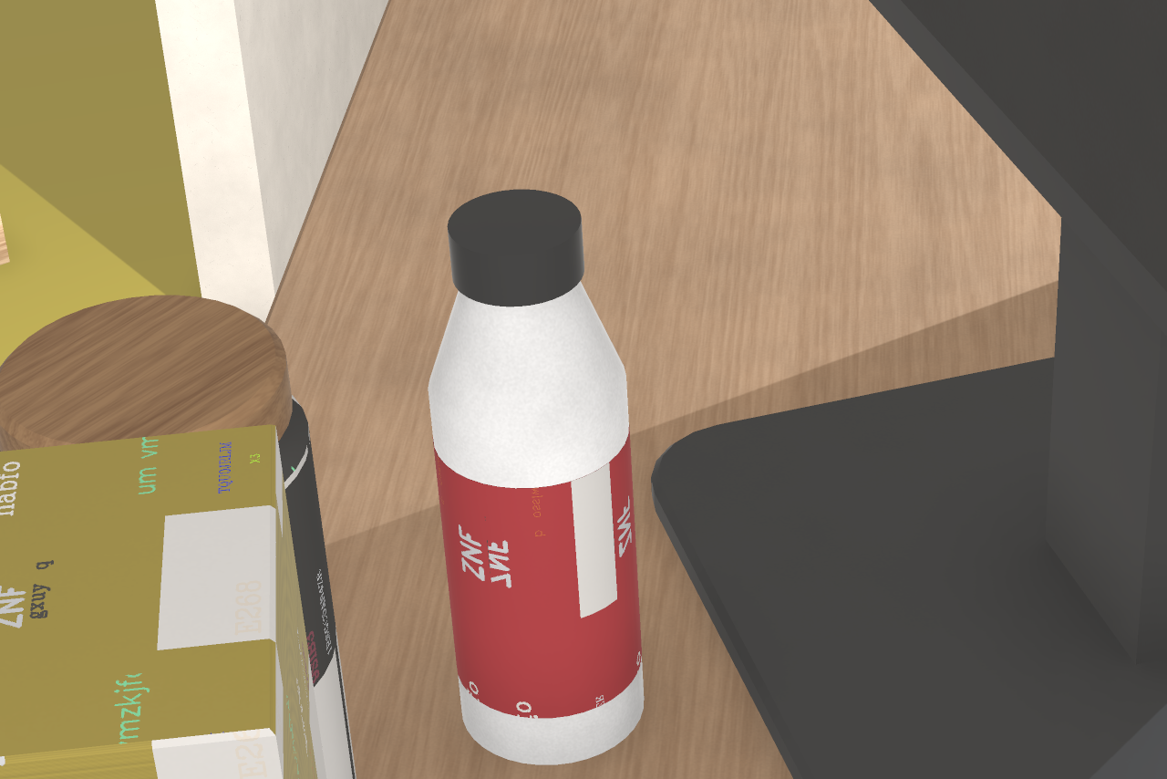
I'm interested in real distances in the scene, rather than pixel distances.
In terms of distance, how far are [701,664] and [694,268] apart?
19.8 cm

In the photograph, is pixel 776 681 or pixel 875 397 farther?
pixel 875 397

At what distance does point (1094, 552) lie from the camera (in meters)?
0.661

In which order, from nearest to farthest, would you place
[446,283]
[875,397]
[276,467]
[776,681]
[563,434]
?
[276,467]
[563,434]
[776,681]
[875,397]
[446,283]

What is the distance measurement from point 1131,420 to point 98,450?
29.5 cm

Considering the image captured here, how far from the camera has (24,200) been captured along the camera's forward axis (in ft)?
9.006

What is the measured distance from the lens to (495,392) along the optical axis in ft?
1.935

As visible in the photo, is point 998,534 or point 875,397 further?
point 875,397

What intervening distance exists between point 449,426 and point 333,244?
0.907 ft

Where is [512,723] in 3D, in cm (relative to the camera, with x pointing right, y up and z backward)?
(-1.7, -8.1, -64.0)

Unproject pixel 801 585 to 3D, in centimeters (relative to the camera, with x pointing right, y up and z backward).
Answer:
(5.7, -5.1, -68.3)

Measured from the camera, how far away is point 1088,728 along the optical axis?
630mm

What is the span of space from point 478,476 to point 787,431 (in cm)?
16.3

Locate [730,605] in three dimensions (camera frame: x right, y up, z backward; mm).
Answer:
(38, -56, -677)

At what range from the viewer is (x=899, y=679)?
2.129 ft

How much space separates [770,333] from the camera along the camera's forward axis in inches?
31.66

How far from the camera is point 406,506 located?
2.424ft

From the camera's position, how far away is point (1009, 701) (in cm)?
64.0

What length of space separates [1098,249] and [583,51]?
0.406 metres

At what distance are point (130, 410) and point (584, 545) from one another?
129mm

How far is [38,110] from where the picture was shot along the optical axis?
2917 millimetres

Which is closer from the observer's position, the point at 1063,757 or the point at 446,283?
the point at 1063,757

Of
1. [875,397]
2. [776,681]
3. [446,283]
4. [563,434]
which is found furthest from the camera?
[446,283]
